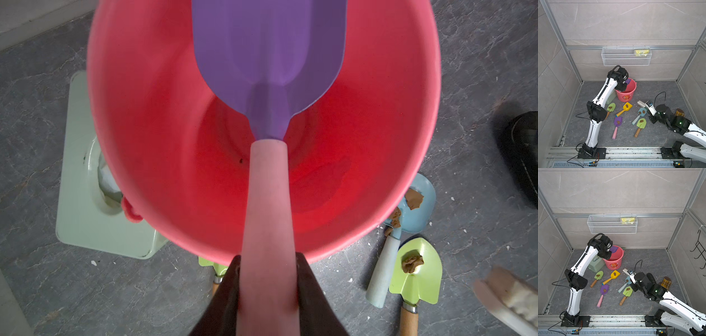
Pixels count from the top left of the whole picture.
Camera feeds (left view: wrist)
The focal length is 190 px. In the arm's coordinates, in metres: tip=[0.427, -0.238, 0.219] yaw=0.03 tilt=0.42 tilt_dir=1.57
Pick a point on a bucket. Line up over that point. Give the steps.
Bucket: at (393, 145)
Spot straight below the gripper: (267, 188)
Gap right in the image ≈ 0.087 m
Gap up in the image ≈ 0.057 m
Image right, in the arm's axes = (cos(yaw), sin(yaw)) = (cos(0.03), sin(0.03)) = (1.000, 0.030)
Image up, in the arm's axes = (-sin(yaw), cos(yaw)) = (-0.030, 1.000)
Move = gap right · image right + gap up · image up = 0.087 · (1.000, 0.030) + 0.057 · (-0.030, 1.000) = (0.085, 0.060) m
Target = tip + move = (0.427, -0.238) + (0.085, 0.060) = (0.512, -0.178) m
Distance to move = √(0.085² + 0.060²) = 0.104 m
Lined up already (within 0.02 m)? 0.104 ≥ 0.02, so no
